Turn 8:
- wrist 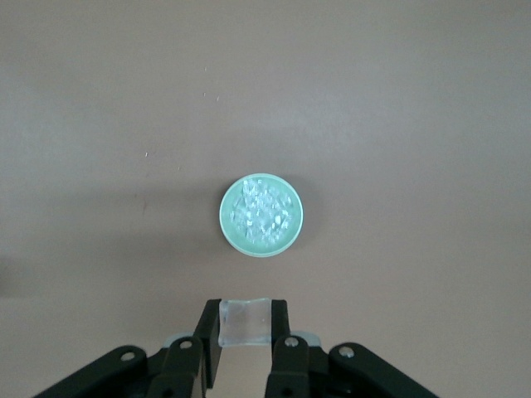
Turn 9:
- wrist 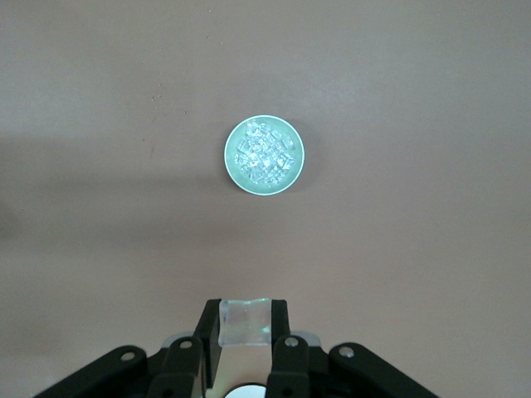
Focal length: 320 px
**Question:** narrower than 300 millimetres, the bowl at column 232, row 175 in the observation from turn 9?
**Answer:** Yes

